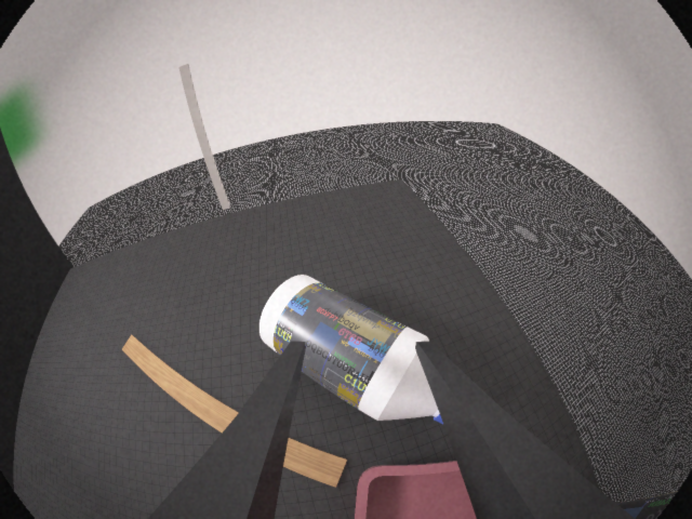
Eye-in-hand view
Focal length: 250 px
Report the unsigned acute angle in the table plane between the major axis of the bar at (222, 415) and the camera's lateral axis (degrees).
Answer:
19 deg
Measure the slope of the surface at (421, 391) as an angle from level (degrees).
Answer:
41 deg
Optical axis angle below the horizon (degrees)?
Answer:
45 deg
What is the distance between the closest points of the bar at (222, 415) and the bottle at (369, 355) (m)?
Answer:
0.039 metres
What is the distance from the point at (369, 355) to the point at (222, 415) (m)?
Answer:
0.136 metres
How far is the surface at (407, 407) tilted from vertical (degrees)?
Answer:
29 deg
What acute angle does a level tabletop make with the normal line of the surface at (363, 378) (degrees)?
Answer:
51 deg
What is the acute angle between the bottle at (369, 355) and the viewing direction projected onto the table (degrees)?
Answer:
51 deg
